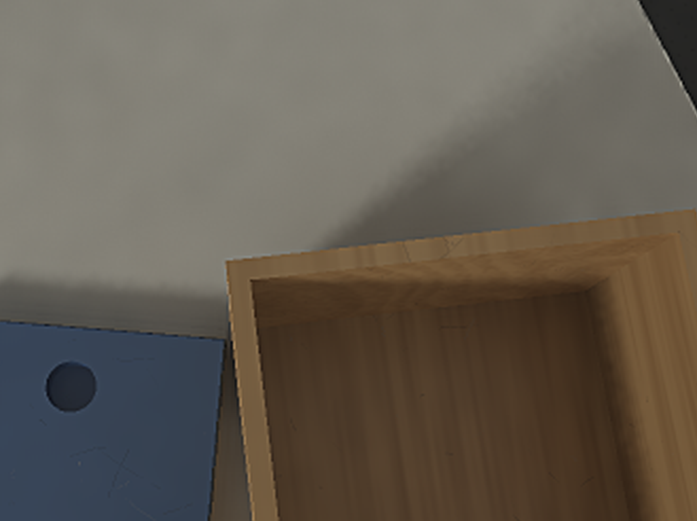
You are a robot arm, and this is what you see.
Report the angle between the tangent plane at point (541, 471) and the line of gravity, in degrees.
90
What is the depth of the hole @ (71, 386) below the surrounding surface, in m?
0.008
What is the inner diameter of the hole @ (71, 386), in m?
0.014
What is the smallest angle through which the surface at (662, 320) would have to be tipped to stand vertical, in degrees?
0
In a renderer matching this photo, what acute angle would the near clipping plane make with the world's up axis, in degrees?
76
